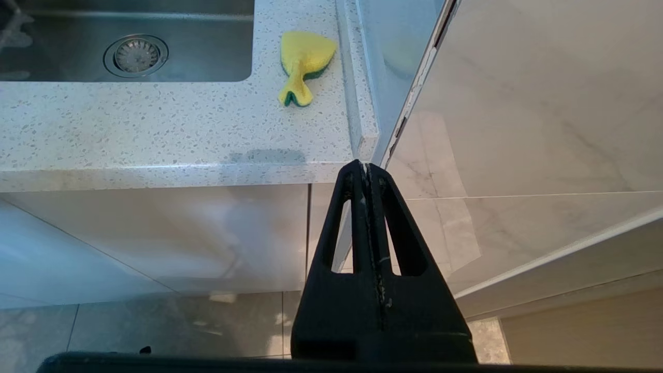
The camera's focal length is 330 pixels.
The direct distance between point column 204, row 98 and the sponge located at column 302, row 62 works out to 0.106 metres.
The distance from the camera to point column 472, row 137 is 0.253 metres.
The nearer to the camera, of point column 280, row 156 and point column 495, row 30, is point column 495, row 30.
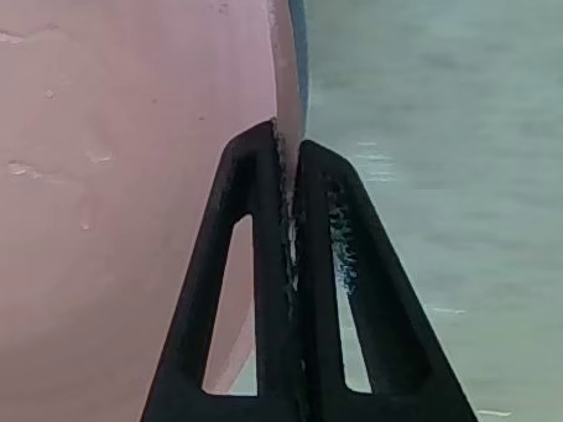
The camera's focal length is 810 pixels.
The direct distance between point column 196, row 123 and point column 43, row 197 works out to 0.043 metres.
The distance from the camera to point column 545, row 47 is 0.181 metres.
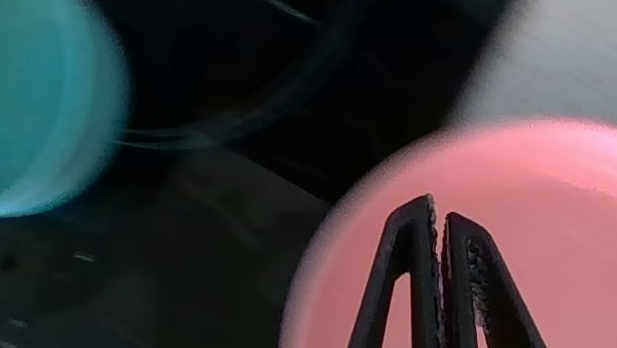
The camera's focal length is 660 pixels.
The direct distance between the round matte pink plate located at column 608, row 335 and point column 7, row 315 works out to 0.273 metres.
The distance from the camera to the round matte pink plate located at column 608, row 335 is 0.261 metres.
